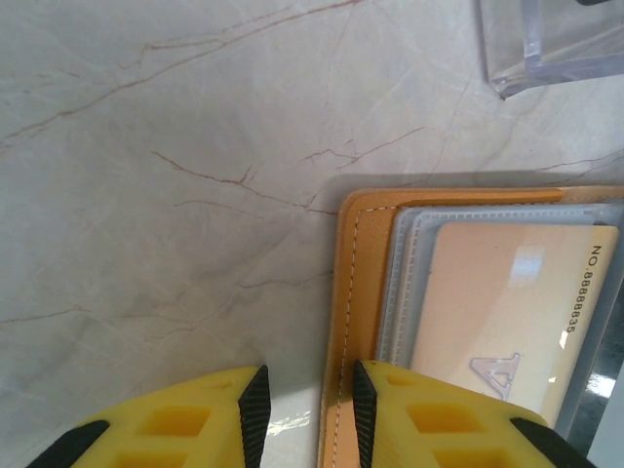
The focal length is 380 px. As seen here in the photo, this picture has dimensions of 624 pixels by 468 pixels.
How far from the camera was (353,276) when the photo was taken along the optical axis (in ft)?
0.279

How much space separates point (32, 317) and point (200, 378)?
0.033m

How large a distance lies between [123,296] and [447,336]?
0.078 metres

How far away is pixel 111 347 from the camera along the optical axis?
7.7cm

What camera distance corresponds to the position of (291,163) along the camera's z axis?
0.076 m

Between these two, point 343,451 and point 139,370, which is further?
point 343,451

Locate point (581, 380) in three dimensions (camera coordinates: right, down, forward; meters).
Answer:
(0.090, 0.047, 0.123)

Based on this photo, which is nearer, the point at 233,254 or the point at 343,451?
the point at 233,254

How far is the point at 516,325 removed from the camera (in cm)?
10.5

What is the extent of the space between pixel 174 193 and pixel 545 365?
11.8 cm

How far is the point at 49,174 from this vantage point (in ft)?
0.208

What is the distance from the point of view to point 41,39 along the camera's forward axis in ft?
0.189

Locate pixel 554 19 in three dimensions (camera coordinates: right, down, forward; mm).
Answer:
(55, -48, 84)

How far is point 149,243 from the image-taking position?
0.072 metres

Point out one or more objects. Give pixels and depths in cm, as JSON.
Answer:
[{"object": "card holder", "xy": [353, 292], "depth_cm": 8.6}]

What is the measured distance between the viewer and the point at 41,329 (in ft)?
0.234

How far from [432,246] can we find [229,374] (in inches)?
2.10

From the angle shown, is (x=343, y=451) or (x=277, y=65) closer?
(x=277, y=65)
